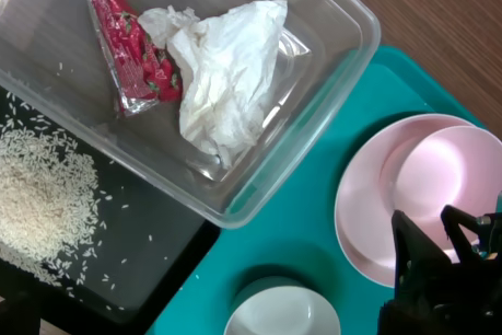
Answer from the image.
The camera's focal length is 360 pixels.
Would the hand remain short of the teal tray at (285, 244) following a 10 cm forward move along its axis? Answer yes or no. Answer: yes
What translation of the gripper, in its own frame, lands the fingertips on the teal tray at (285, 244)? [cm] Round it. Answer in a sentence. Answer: Move the gripper 8 cm to the right, 15 cm down and 25 cm forward.
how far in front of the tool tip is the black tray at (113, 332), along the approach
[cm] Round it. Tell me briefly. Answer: Approximately 20 cm.
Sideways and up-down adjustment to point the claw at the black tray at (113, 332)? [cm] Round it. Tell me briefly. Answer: It needs 11 cm to the left and 24 cm down.
